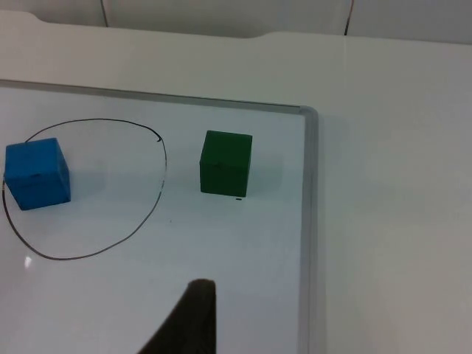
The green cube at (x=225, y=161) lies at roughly 447 millimetres from the camera.
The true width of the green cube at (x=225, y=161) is 50 millimetres.
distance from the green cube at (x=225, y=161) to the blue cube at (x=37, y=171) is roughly 180 millimetres
